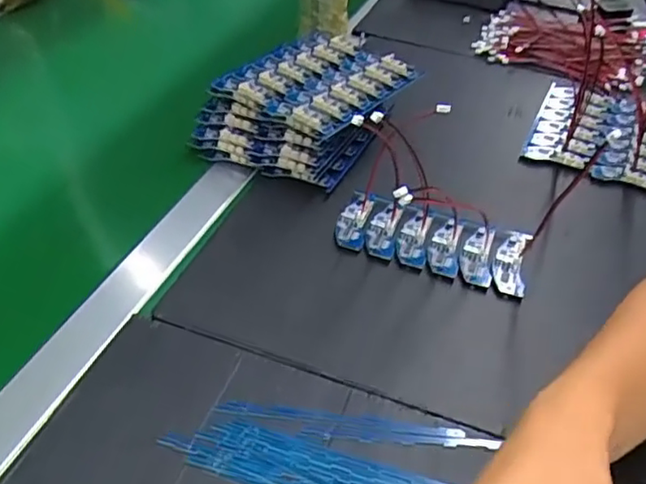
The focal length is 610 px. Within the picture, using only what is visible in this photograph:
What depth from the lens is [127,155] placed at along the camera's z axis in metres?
1.040

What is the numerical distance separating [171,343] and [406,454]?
0.175m

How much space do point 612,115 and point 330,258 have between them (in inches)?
14.55

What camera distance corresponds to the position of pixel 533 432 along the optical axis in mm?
259

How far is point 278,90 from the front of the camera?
552 mm

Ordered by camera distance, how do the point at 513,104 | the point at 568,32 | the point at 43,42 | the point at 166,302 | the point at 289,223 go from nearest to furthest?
1. the point at 166,302
2. the point at 289,223
3. the point at 513,104
4. the point at 568,32
5. the point at 43,42

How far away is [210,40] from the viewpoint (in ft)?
4.732

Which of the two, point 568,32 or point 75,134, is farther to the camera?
point 75,134

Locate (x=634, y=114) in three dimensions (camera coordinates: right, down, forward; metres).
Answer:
(0.333, -0.136, 0.634)

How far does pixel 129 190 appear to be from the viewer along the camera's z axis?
1053 millimetres

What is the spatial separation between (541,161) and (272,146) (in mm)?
259

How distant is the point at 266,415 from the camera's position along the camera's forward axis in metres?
0.394

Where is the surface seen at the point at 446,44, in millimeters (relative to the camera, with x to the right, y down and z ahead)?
(161, -258, 782)

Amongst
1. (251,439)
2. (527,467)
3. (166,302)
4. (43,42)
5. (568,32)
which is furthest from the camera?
(43,42)

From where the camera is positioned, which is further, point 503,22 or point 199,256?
point 503,22

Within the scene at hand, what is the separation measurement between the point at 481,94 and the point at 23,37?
63.1cm

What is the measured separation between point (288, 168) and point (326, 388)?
0.711 feet

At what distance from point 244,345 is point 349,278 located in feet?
0.329

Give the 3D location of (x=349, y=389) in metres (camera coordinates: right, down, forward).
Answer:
(0.017, 0.097, 0.406)

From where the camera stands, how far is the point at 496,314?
455mm

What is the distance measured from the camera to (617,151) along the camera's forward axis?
0.589 meters

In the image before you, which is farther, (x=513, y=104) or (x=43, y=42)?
(x=43, y=42)

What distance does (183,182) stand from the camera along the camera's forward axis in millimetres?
1107
